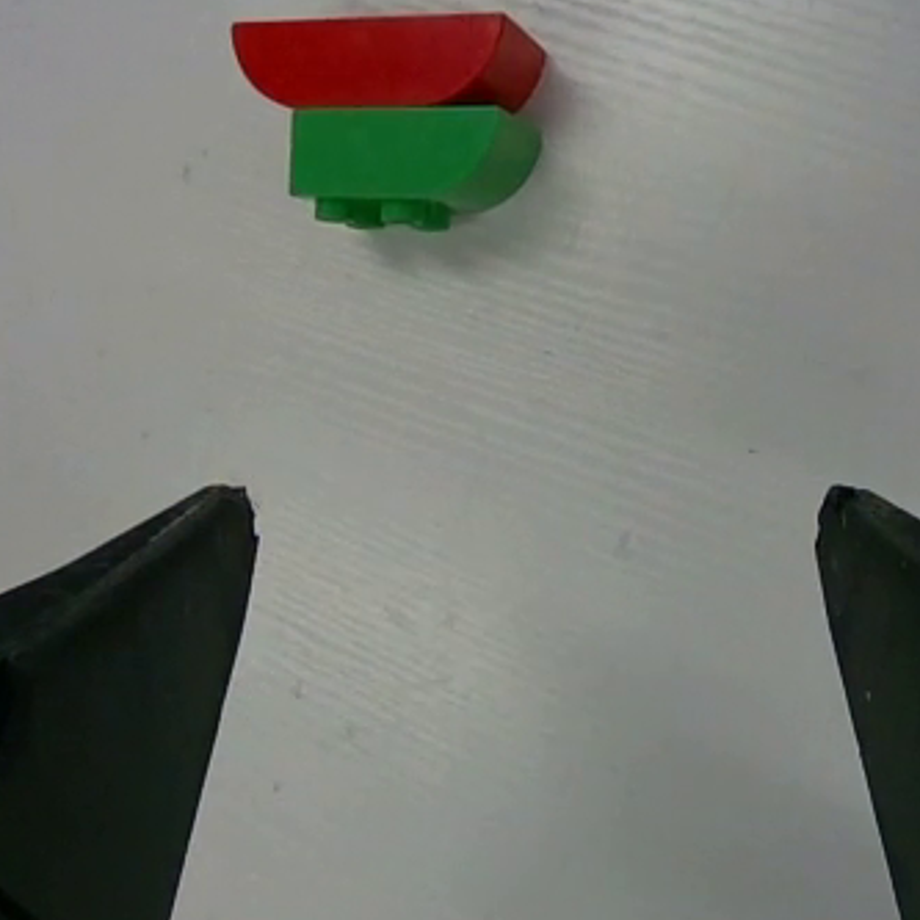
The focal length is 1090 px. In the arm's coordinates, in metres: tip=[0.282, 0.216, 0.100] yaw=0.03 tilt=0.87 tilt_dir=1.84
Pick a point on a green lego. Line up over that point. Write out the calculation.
Green lego: pixel (377, 164)
Where the gripper would land: (657, 445)
Offset right in the picture ≈ -0.053 m
Offset up in the picture ≈ 0.061 m
Picture right, in the arm's axes = (cos(yaw), sin(yaw)) = (cos(0.03), sin(0.03)) = (1.000, 0.030)
Picture up, in the arm's axes = (-sin(yaw), cos(yaw)) = (-0.030, 1.000)
Move = offset right × picture right + offset up × picture up = -0.053 × (1.000, 0.030) + 0.061 × (-0.030, 1.000) = (-0.055, 0.059) m
New position = tip + move = (0.282, 0.216) + (-0.055, 0.059) = (0.227, 0.275) m
Distance to move = √((-0.055)² + 0.059²) = 0.081 m
Lined up already (within 0.02 m)? 0.081 ≥ 0.02, so no
